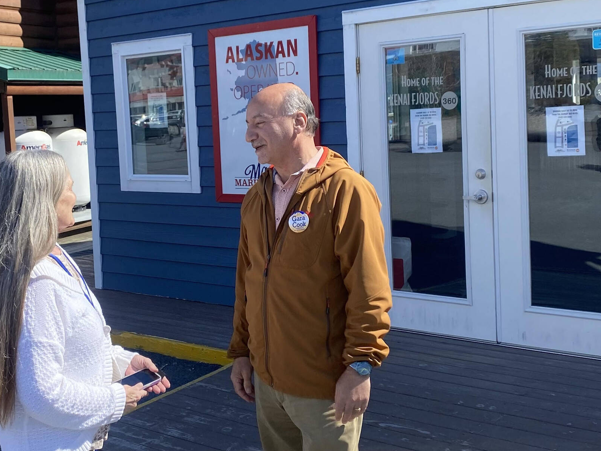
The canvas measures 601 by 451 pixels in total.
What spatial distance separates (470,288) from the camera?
5.21 meters

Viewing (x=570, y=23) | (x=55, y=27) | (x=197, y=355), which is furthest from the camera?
(x=55, y=27)

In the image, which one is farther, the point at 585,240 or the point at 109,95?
the point at 109,95

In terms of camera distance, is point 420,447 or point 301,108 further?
point 420,447

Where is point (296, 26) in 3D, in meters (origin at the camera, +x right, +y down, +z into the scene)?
(-0.03, -1.51, 5.82)

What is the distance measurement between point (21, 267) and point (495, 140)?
12.0 feet

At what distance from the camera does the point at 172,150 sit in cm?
688

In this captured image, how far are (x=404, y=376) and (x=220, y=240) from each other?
247 centimetres

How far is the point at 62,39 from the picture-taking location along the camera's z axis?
12.3 metres

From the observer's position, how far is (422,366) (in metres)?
4.83

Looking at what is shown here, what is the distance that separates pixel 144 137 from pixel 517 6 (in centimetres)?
366

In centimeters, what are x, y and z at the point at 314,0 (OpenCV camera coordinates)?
(10, -168, 572)

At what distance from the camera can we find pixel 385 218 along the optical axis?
5.60m

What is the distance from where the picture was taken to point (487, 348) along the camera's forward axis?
16.7 feet

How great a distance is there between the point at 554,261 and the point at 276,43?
2.67 m

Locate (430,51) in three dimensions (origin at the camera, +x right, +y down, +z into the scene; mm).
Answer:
(879, -1181, 5199)

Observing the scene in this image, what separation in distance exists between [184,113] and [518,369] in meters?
3.64

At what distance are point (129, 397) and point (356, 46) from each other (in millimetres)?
3869

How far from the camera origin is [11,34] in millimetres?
11586

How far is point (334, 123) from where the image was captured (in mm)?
5734

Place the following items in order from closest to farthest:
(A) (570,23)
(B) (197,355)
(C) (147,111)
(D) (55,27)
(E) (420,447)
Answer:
(E) (420,447), (A) (570,23), (B) (197,355), (C) (147,111), (D) (55,27)

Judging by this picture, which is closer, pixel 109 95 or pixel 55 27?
pixel 109 95

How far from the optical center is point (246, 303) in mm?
2752
